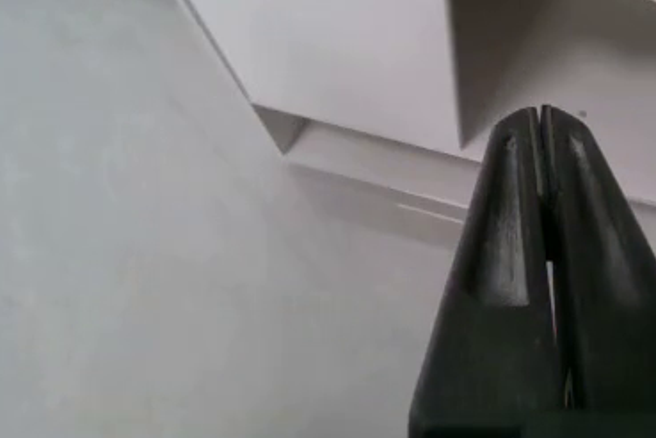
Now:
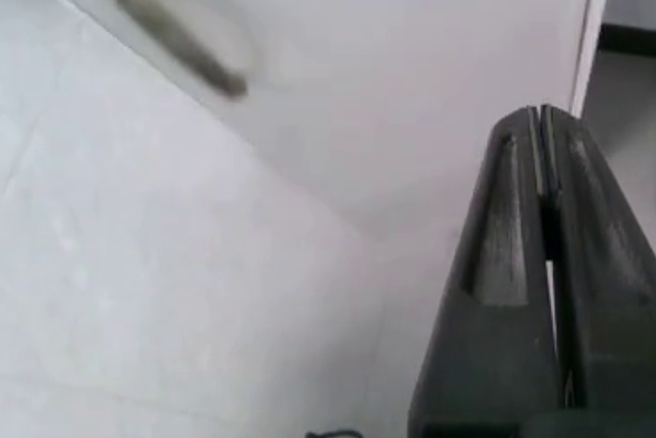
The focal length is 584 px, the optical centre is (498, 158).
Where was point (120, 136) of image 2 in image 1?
[129, 131]
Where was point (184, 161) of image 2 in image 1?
[200, 165]
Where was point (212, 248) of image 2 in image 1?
[217, 273]
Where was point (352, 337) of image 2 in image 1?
[384, 409]
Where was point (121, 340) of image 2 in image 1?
[76, 384]
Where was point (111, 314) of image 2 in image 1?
[70, 346]
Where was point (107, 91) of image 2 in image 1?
[126, 81]
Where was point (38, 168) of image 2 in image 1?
[24, 158]
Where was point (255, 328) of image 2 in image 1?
[255, 384]
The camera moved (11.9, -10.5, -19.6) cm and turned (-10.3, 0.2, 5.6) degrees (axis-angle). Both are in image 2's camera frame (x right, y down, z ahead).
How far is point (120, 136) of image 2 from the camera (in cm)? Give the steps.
In image 1: (129, 131)
Lens distortion: small
With the camera's turn undone = (129, 131) rotated by (10.3, -0.2, -5.6) degrees = (113, 61)
Shift in y = 61 - 136 = -75 px
Pixels from centre = 61 - 158 = -97 px
Depth = (focal length * move down - pixels from centre * move ahead) / shift = (584 * (-10.5) - (-97) * (-19.6)) / (-75) = (-6132 - 1901.2) / (-75) = -8033.2 / (-75) = 107.1 cm
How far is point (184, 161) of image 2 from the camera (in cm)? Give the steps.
In image 1: (200, 165)
Lens distortion: small
With the camera's turn undone = (200, 165) rotated by (10.3, -0.2, -5.6) degrees = (192, 89)
Shift in y = 89 - 161 = -72 px
Pixels from centre = 89 - 158 = -69 px
Depth = (focal length * move down - pixels from centre * move ahead) / shift = (584 * (-10.5) - (-69) * (-19.6)) / (-72) = (-6132 - 1352.4) / (-72) = -7484.4 / (-72) = 103.9 cm
